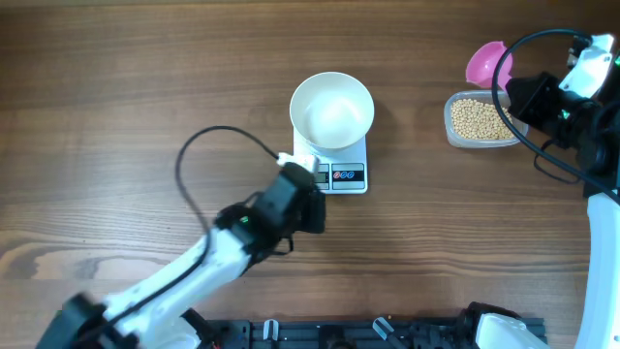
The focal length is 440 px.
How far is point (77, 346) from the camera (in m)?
0.468
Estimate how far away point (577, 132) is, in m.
0.512
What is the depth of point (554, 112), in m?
0.545
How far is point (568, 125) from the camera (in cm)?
53.2
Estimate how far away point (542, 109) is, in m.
0.562
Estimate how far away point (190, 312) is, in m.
0.708
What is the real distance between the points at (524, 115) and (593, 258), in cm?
20.3
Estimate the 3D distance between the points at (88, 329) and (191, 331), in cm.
23.7
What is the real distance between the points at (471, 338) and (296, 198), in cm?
35.9
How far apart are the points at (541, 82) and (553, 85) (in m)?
0.019
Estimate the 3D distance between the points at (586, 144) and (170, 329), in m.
0.575
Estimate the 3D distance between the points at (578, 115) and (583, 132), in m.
0.032
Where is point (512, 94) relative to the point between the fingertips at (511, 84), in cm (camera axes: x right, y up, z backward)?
-0.7, -1.8, 2.1
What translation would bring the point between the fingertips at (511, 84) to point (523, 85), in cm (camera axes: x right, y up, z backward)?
0.5, -0.7, 2.8
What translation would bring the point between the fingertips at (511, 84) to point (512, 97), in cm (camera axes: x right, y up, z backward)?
-0.8, -2.3, 2.3
